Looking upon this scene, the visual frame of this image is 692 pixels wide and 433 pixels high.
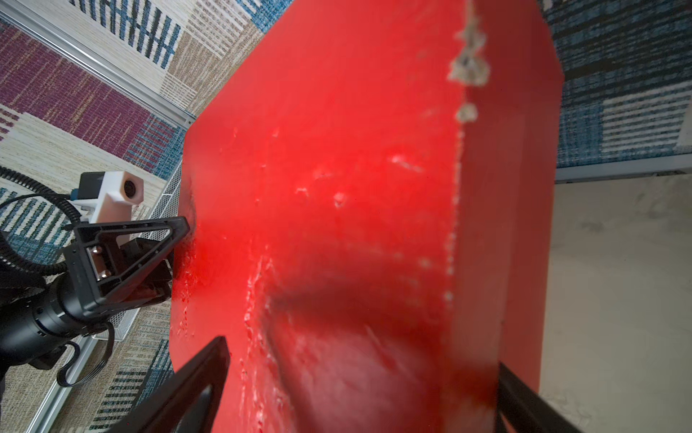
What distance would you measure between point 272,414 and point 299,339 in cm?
3.6

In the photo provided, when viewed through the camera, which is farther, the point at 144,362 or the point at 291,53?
the point at 144,362

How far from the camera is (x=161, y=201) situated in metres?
0.619

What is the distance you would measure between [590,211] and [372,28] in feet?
1.514

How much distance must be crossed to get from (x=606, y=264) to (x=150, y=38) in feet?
2.623

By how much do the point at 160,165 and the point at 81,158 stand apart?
14.5cm

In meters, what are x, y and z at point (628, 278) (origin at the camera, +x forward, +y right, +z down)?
(0.307, 0.363, 0.075)

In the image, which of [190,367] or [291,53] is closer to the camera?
[190,367]

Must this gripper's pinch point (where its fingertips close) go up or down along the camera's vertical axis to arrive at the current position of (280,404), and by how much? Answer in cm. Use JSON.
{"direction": "down", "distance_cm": 2.0}

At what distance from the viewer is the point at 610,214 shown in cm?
34.1

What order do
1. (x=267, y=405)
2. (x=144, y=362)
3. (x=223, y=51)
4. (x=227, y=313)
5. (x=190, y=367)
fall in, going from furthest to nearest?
1. (x=144, y=362)
2. (x=223, y=51)
3. (x=227, y=313)
4. (x=267, y=405)
5. (x=190, y=367)

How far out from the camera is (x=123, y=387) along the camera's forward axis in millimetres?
590

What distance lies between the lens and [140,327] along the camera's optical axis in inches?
24.13

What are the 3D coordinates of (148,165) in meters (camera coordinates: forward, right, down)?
(0.626, -0.499, -0.118)

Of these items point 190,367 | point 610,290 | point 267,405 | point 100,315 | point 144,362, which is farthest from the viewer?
point 144,362

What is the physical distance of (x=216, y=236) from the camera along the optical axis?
0.566ft

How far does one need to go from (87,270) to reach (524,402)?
281mm

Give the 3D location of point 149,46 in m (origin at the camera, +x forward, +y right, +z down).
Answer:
(0.459, -0.364, -0.297)

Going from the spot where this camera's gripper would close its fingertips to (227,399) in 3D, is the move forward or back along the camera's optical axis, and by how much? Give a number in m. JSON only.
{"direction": "forward", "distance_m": 0.037}

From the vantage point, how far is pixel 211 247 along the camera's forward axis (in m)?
0.177

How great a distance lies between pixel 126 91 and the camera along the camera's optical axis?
583 millimetres

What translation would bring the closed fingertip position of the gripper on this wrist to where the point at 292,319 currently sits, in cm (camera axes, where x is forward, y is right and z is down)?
(0.1, -2.1, -1.2)

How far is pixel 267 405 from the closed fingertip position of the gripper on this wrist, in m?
0.042

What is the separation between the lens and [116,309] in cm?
21.9

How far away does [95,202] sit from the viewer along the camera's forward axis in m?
0.251

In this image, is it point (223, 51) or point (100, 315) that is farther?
point (223, 51)

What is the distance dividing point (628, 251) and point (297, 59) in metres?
0.458
